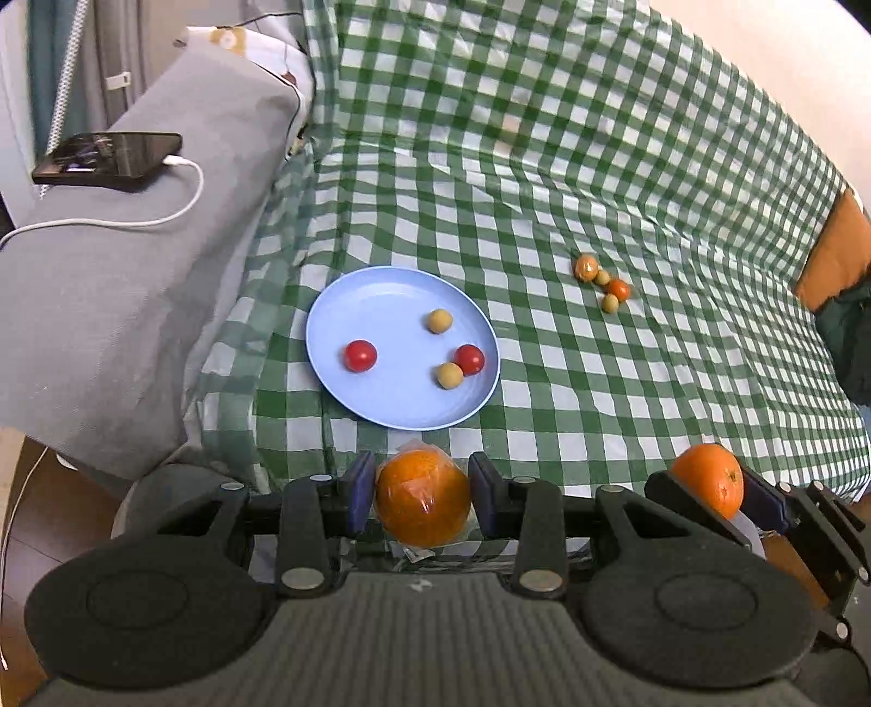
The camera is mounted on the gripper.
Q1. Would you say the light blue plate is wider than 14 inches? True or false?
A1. false

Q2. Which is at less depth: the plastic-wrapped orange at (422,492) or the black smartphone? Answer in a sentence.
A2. The nearer to the camera, of the plastic-wrapped orange at (422,492) and the black smartphone, is the plastic-wrapped orange.

